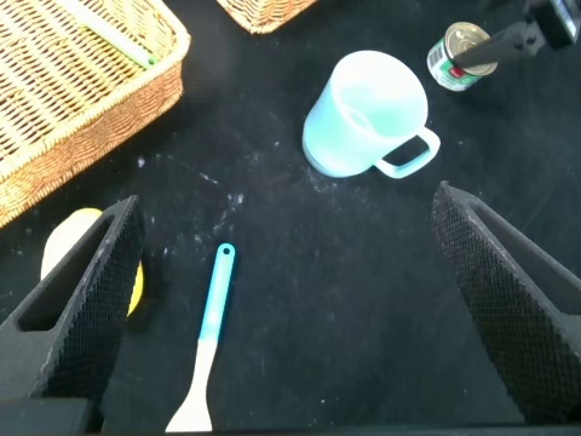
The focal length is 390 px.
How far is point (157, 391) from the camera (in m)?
0.29
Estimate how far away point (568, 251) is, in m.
0.42
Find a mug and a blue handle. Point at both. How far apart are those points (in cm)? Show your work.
Mug: at (367, 91), depth ≈ 33.2 cm
Blue handle: at (224, 256), depth ≈ 31.4 cm
Offset in the image plane ≈ 18.3 cm
Depth offset = 33.2 − 31.4 = 1.8 cm
Total distance = √(offset in the image plane² + depth offset²) = √(18.3² + 1.8²) = 18.4 cm
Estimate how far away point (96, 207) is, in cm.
31.9
